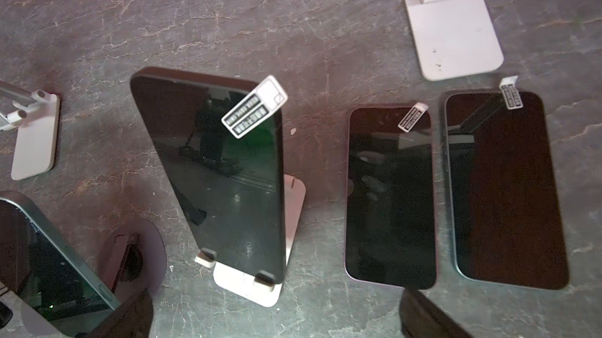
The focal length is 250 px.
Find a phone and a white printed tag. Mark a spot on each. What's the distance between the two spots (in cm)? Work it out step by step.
Phone: pixel (390, 246), depth ≈ 21.1 cm
White printed tag: pixel (267, 97), depth ≈ 8.9 cm
Difference in the image plane ≈ 13.3 cm
Depth difference = 21.1 - 8.9 = 12.2 cm
Distance = √(difference in the image plane² + depth difference²) = √(13.3² + 12.2²) = 18.0 cm
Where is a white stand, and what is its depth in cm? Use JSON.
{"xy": [235, 280], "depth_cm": 23.4}
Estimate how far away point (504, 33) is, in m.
0.242
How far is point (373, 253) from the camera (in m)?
0.213
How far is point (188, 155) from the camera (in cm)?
12.8
